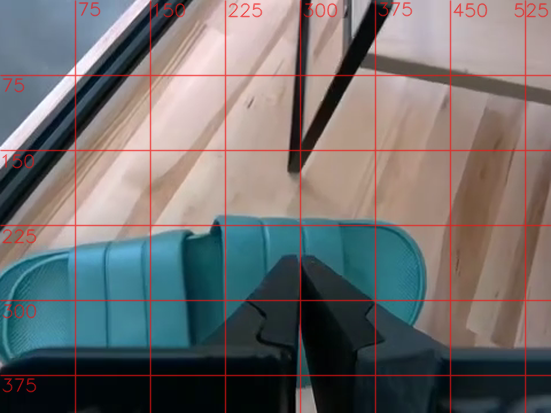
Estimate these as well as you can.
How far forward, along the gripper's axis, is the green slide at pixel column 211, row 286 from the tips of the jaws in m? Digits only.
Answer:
0.100
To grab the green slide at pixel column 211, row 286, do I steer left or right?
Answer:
left
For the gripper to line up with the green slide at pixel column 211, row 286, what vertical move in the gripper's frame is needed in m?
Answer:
down: 0.066
